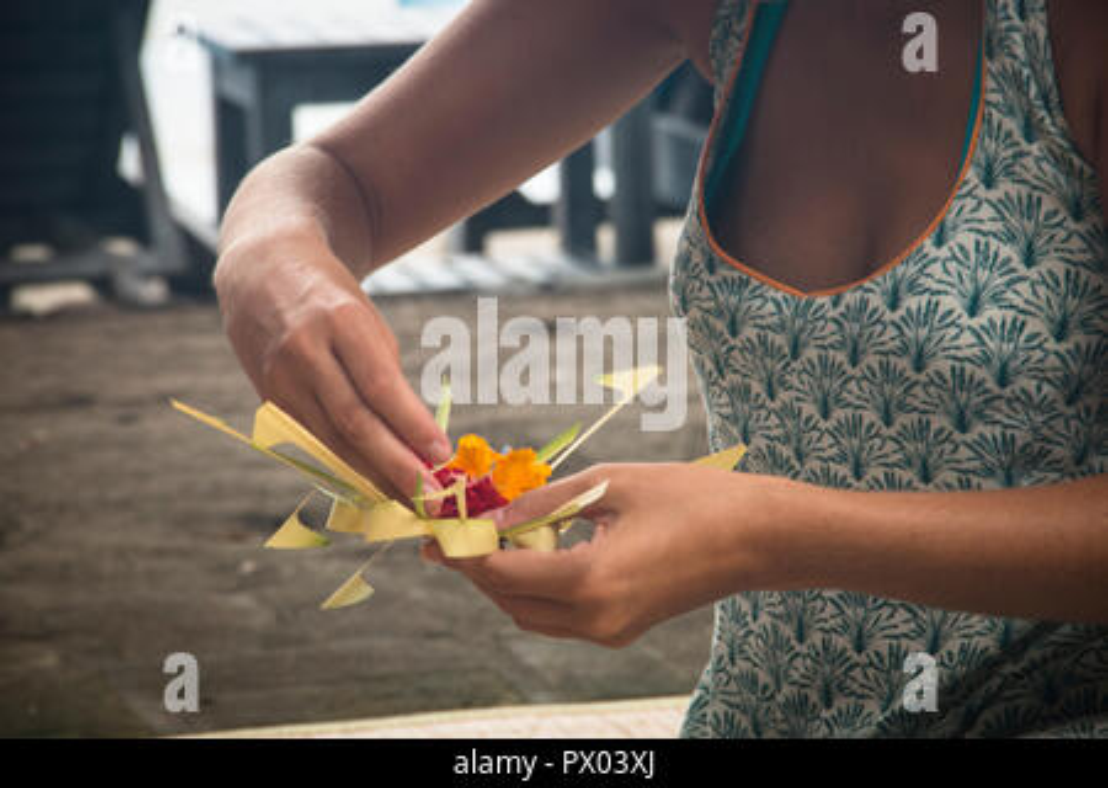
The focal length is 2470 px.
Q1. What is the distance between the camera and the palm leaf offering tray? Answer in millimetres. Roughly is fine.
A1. 1118

